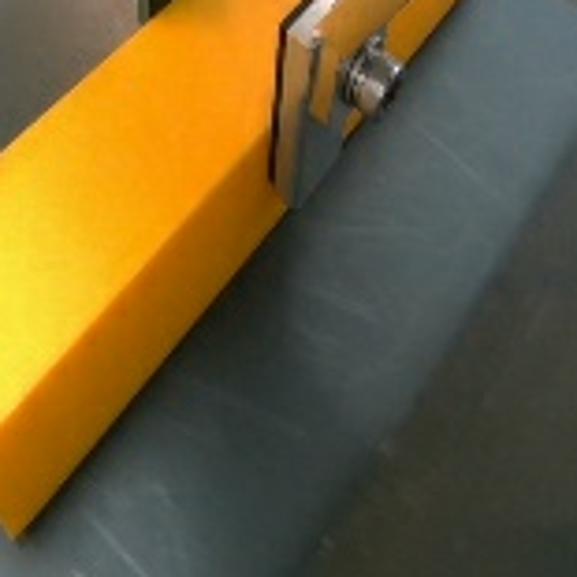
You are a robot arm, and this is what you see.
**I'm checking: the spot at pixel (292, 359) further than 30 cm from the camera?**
No.

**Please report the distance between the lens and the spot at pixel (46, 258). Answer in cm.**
Approximately 10.4 cm.

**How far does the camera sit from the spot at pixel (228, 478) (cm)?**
Close to 13.8 cm.

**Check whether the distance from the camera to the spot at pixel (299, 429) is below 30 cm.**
Yes.

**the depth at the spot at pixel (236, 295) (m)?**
I'd estimate 0.155 m.

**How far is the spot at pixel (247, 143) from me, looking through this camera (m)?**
0.120 m from the camera.

